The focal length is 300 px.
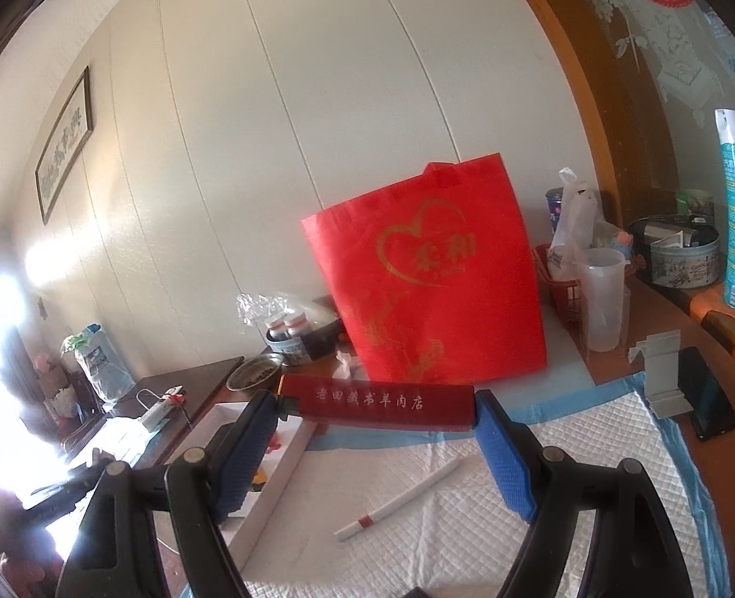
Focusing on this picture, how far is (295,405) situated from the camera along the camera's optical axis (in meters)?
0.11

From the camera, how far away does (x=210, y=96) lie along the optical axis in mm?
723

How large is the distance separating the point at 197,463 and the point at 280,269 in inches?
35.04

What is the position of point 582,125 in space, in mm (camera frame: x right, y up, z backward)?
(575, 476, -559)

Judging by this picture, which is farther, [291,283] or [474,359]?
[291,283]

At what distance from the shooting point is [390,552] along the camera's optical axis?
217 mm

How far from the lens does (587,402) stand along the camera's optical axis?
11.15 inches

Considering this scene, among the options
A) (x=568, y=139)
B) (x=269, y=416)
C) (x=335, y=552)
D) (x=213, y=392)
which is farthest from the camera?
(x=213, y=392)

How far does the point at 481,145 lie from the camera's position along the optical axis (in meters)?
0.66

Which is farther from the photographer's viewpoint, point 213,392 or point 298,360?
point 213,392

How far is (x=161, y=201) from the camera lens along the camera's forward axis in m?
0.91

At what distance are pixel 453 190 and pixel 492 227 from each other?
59 millimetres

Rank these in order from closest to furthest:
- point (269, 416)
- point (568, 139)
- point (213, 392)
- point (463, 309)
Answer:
point (269, 416), point (463, 309), point (568, 139), point (213, 392)

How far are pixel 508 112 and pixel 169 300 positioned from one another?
4.473 feet

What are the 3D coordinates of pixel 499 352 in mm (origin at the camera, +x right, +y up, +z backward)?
(169, -67, -356)

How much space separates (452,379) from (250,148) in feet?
2.71

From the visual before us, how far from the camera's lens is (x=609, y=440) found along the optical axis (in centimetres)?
22.0

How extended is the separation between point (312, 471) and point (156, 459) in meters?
0.56

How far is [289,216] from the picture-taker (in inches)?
33.06

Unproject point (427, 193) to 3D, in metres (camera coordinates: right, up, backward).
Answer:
(0.063, 0.112, -0.304)

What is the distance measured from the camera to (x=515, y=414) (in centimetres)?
32.5

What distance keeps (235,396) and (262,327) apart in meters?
0.42

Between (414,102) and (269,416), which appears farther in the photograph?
(414,102)
